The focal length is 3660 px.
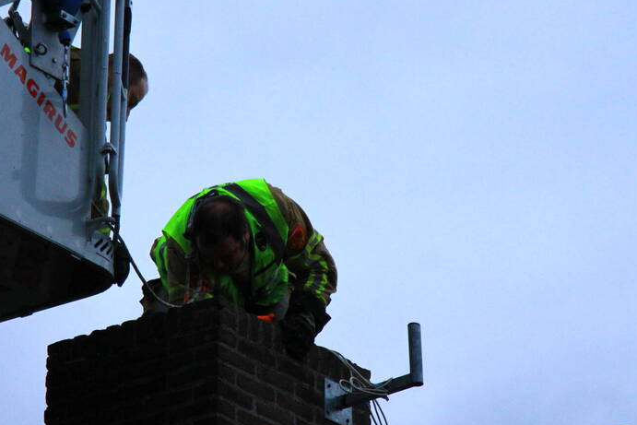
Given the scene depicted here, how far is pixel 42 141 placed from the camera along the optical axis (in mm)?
16137

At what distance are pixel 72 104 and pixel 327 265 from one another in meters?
2.44

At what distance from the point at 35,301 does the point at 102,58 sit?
45.6 inches

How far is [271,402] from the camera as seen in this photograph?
16.9 m

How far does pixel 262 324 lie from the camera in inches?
676

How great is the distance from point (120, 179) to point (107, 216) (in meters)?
0.18

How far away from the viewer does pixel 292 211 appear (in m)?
19.6

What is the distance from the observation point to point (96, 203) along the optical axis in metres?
16.8

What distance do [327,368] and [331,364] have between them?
8 centimetres

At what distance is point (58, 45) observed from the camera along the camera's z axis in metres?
16.7

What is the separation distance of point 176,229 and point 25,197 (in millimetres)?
3781

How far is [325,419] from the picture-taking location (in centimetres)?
1774

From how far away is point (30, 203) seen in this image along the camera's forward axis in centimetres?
1577

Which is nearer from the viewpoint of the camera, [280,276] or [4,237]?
[4,237]

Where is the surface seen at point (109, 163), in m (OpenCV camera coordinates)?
(-0.95, -0.22, 16.61)

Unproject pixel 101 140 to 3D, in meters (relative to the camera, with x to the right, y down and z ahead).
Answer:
(-0.99, -0.33, 16.77)

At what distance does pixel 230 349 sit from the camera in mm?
16625

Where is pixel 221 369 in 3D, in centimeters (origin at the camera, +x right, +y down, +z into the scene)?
(-43, 70, 1644)

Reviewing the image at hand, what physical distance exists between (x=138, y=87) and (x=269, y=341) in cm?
268
